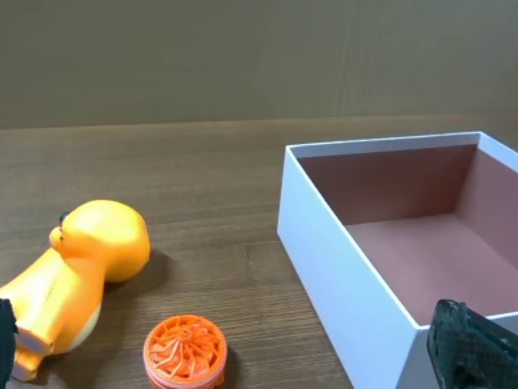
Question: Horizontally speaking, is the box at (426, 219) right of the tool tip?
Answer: Yes.

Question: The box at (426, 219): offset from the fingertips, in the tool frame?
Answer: Right: 20.1 cm, down: 16.3 cm, forward: 29.3 cm.

